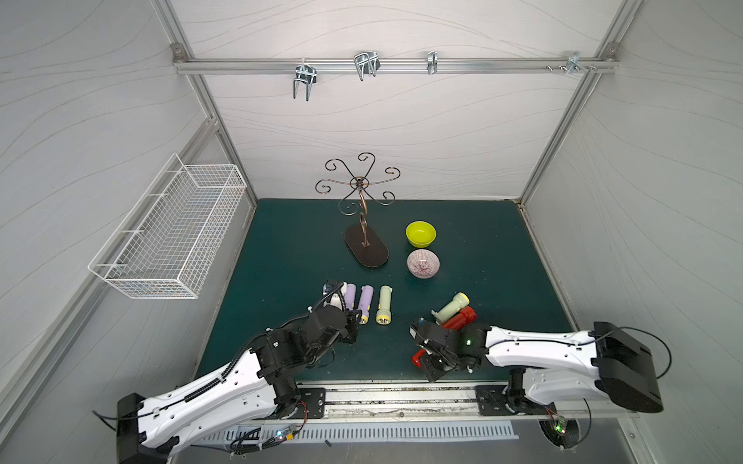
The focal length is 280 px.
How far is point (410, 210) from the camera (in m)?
1.225
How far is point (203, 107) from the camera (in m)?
0.906
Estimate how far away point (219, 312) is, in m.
0.920
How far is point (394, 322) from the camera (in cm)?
87.9
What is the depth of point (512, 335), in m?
0.545
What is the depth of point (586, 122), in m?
0.915
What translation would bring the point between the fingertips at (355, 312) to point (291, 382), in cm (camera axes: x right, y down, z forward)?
-14.5, 14.1, -8.4
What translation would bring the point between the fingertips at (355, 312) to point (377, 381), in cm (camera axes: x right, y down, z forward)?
6.0, 21.0, 5.0
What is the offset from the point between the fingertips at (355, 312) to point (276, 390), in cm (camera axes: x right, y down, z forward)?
-17.0, 14.5, -11.1
